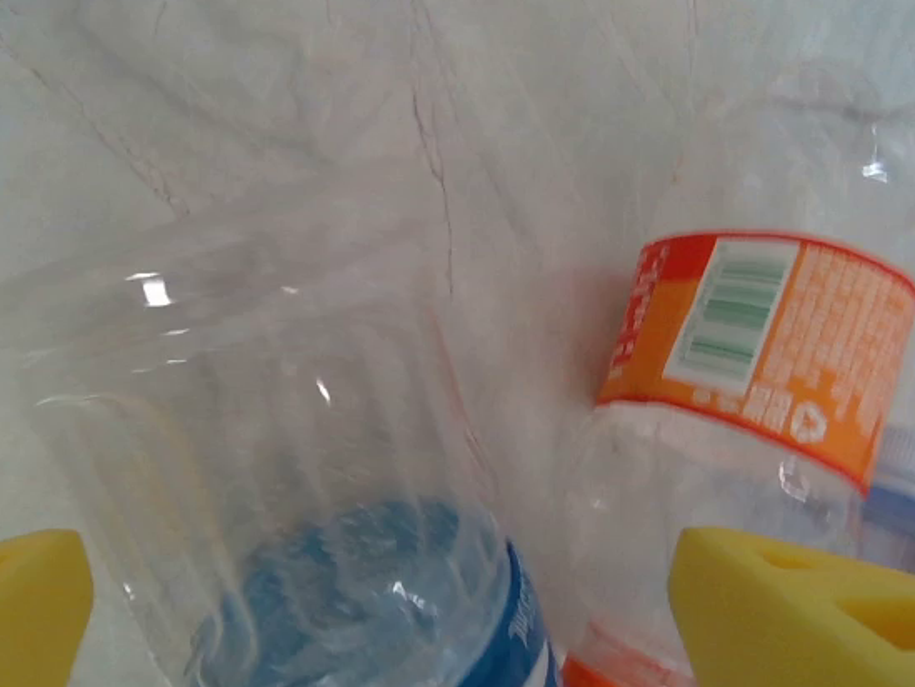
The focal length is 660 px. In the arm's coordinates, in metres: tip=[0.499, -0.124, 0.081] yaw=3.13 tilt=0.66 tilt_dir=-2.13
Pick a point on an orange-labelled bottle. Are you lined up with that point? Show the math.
Orange-labelled bottle: pixel (742, 349)
Spot straight below the gripper: (282, 500)
Offset right in the image ≈ 0.077 m
Offset up in the image ≈ 0.031 m
Image right, in the arm's axes = (cos(yaw), sin(yaw)) = (cos(3.13), sin(3.13)) = (-1.000, 0.012)
Image up, in the arm's axes = (-sin(yaw), cos(yaw)) = (-0.012, -1.000)
Move = offset right × image right + offset up × image up = 0.077 × (-1.000, 0.012) + 0.031 × (-0.012, -1.000) = (-0.077, -0.030) m
Goal = tip + move = (0.499, -0.124) + (-0.077, -0.030) = (0.422, -0.154) m
Distance to move = √((-0.077)² + (-0.030)²) = 0.083 m
Lined up (within 0.02 m)? 0.083 ≥ 0.02, so no
